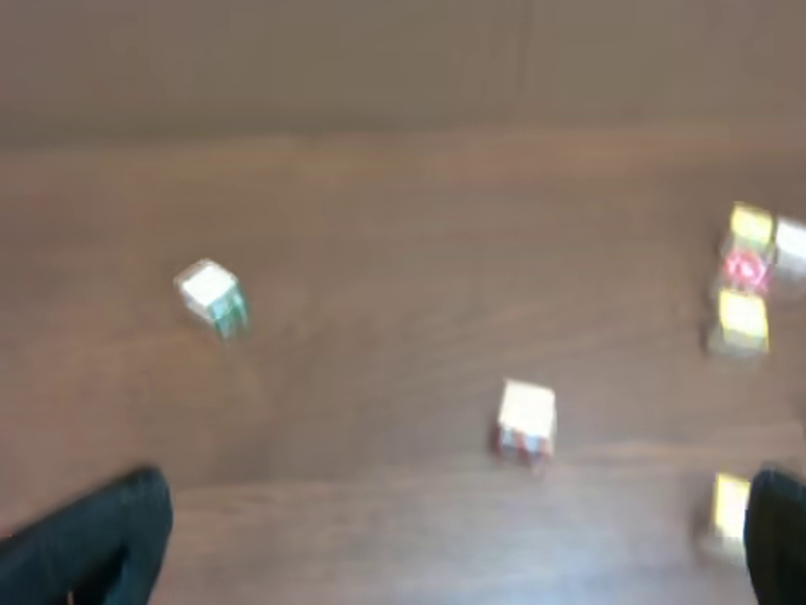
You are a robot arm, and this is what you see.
In the gripper's forward direction, the gap from the tips to the block at (207, 283) measures 27.9 cm.
Relative to the gripper, the block at (207, 283) is on the left.
